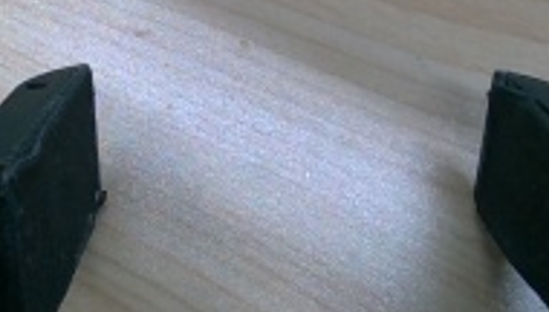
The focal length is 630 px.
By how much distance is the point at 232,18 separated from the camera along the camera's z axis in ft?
0.397

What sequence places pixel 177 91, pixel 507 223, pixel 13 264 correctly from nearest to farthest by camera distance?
pixel 13 264, pixel 507 223, pixel 177 91

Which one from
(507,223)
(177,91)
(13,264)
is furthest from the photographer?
(177,91)

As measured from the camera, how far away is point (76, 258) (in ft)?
0.271

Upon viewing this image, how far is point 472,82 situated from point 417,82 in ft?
0.034

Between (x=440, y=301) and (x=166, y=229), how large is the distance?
4.5 centimetres

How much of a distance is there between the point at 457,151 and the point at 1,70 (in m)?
0.084

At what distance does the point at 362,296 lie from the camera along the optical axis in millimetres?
102

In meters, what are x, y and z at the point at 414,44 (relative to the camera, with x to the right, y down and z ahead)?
(0.027, -0.022, 0.121)

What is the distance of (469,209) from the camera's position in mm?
109

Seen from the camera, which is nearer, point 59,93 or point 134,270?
point 59,93

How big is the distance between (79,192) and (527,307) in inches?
2.78

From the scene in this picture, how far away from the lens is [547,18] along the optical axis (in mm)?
125

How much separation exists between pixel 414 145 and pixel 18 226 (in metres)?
0.071

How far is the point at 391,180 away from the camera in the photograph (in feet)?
0.360

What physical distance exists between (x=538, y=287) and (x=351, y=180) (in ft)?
0.116

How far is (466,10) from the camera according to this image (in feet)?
0.410

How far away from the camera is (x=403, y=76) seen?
11.8 cm

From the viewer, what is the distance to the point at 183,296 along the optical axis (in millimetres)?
100

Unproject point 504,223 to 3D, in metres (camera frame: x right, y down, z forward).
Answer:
(0.033, 0.010, 0.094)

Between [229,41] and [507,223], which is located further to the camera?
[229,41]

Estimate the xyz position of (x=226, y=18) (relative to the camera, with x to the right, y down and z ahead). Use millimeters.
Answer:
(-9, -27, 121)

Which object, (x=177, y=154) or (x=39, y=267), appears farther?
(x=177, y=154)
